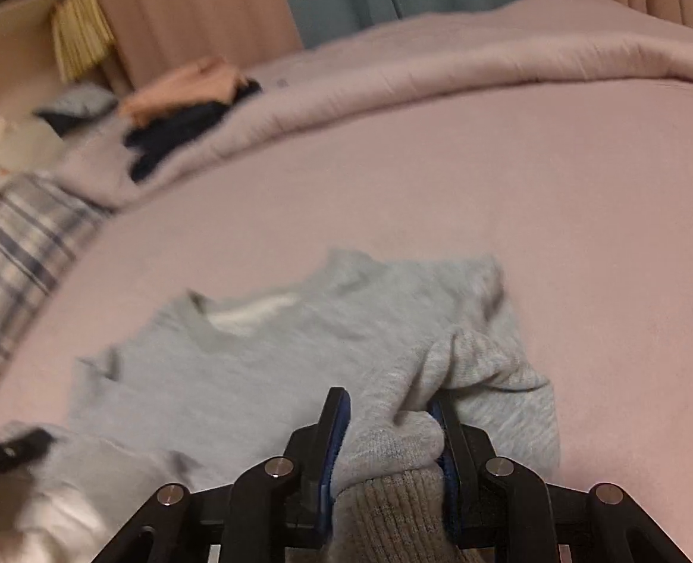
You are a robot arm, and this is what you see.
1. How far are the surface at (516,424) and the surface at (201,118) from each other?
755 millimetres
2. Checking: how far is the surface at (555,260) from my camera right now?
205 millimetres
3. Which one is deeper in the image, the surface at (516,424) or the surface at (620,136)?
the surface at (620,136)
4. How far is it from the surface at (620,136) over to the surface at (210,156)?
689 millimetres
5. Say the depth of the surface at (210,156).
680 millimetres
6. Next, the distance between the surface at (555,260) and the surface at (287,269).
201 millimetres
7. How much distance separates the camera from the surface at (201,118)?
660 millimetres
